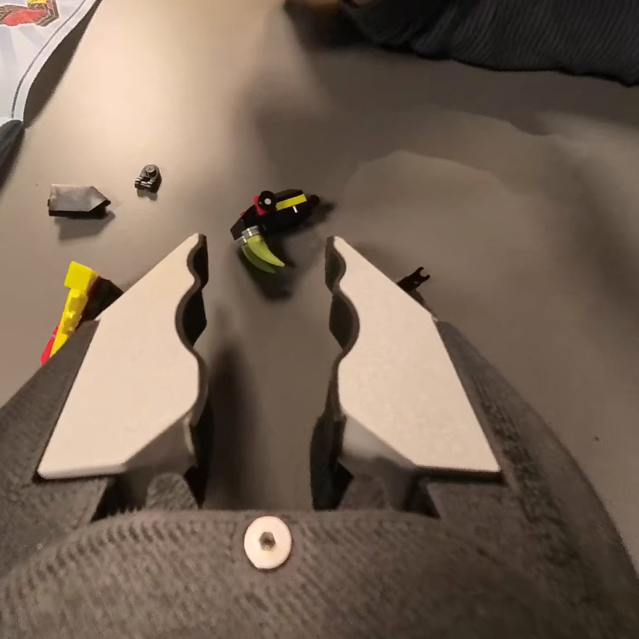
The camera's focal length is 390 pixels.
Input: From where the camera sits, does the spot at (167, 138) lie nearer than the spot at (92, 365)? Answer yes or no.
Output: no
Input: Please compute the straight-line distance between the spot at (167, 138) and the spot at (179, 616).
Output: about 18.9 centimeters
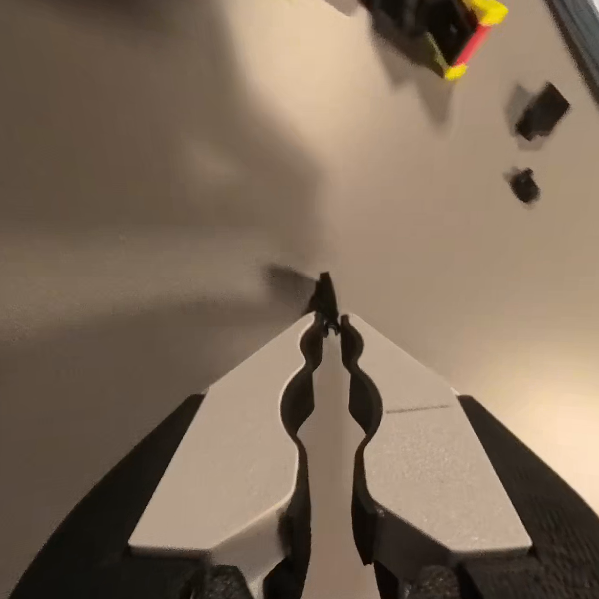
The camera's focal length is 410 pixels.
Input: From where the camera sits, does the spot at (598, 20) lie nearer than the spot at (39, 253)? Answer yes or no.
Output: no
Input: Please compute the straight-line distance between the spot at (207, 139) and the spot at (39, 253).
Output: about 7.0 centimeters
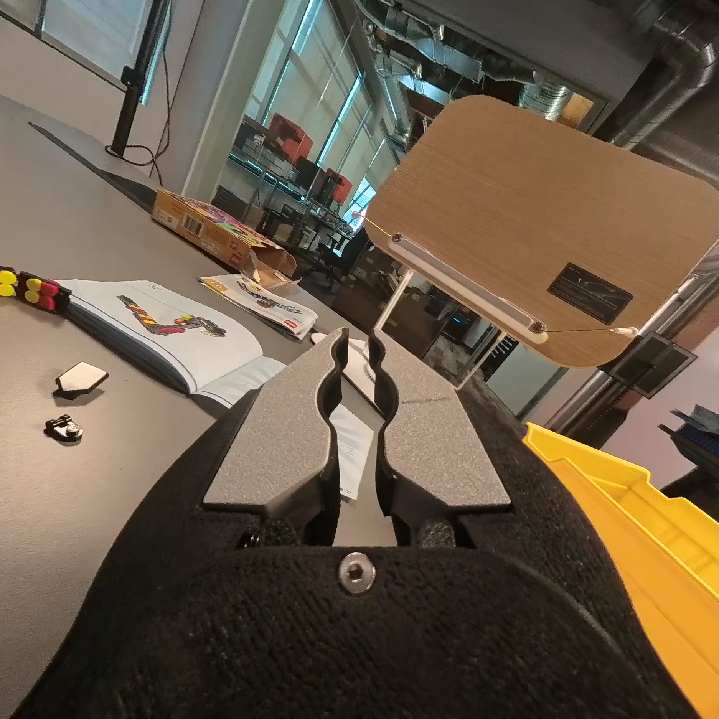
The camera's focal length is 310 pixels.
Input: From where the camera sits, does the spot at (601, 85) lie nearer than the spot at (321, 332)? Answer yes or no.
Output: no
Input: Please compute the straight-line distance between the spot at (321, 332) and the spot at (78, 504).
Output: about 36.0 centimeters
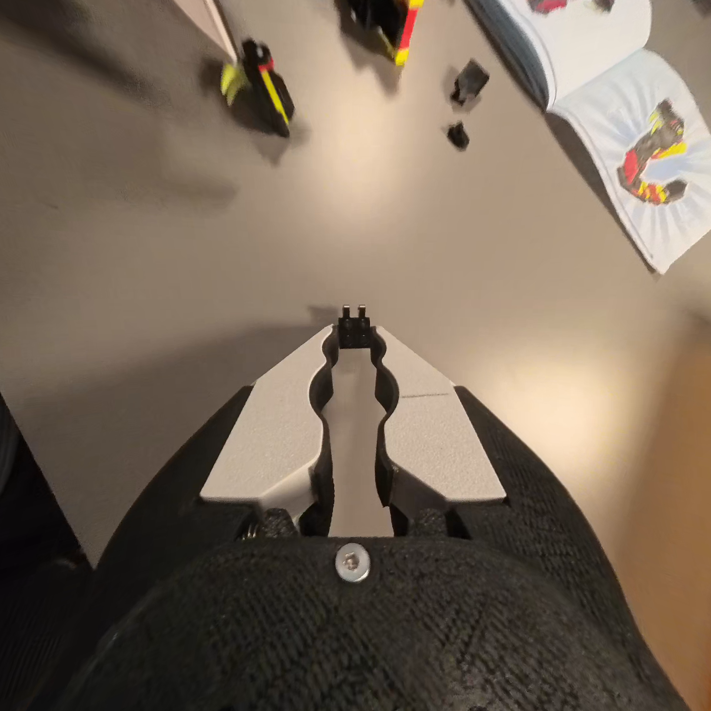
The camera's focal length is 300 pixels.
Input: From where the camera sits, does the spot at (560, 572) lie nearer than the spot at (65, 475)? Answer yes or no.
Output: yes
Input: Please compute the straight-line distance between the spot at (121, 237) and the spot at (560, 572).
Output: about 20.5 centimeters
